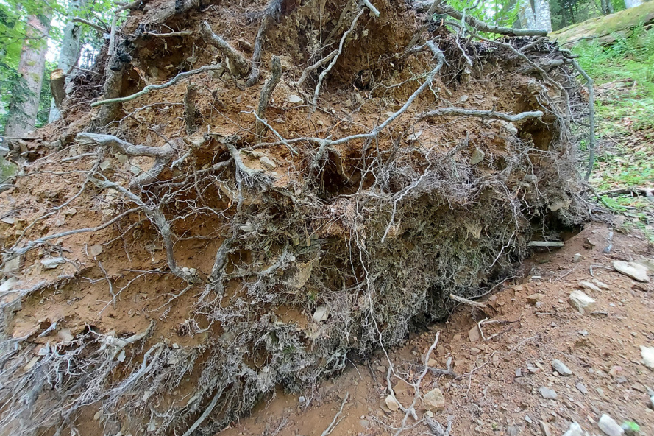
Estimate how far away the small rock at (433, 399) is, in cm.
165.1
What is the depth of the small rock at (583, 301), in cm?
166.5
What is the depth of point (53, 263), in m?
1.602
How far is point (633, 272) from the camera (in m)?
1.743
